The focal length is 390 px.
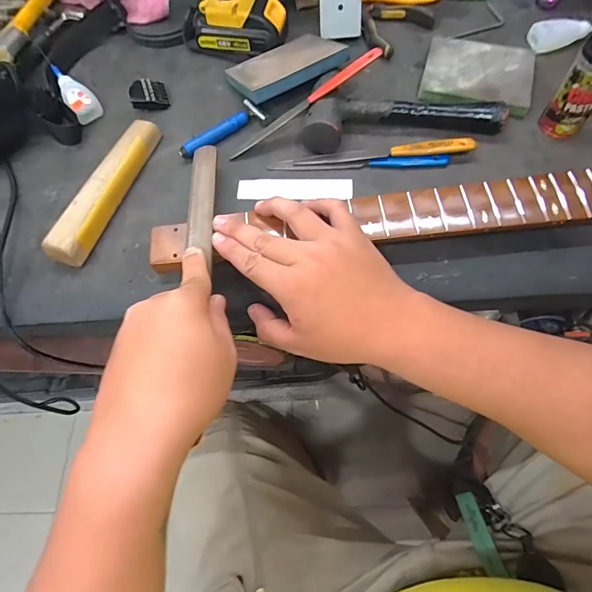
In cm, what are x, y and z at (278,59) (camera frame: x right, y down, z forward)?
(-2.1, -27.8, 45.1)

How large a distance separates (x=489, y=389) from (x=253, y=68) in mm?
419

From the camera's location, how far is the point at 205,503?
0.447m

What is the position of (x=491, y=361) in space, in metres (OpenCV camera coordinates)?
(0.137, 0.046, 0.272)

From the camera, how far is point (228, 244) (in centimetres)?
33.7

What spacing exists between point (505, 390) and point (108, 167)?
0.411m

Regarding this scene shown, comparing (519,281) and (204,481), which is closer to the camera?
(519,281)

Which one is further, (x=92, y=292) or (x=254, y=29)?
(x=254, y=29)

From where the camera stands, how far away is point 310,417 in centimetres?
105.2

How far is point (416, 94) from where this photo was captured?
444 millimetres

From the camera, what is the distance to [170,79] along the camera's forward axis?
482 mm

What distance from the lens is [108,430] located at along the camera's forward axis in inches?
8.72

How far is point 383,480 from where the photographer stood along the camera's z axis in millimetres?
950

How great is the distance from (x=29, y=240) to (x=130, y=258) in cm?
10.8

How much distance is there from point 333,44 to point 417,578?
578mm

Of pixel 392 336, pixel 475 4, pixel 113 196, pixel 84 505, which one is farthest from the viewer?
pixel 475 4

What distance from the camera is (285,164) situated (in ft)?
1.374

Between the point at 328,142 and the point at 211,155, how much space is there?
12.1 cm

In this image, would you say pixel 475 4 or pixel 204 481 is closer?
pixel 204 481

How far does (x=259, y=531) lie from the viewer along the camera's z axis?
426 mm

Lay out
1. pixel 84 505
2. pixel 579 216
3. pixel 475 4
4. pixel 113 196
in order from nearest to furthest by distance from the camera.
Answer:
pixel 84 505 → pixel 579 216 → pixel 113 196 → pixel 475 4

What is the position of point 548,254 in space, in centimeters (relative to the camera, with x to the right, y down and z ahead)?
(23.1, -3.8, 35.4)

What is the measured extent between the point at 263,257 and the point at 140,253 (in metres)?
0.140
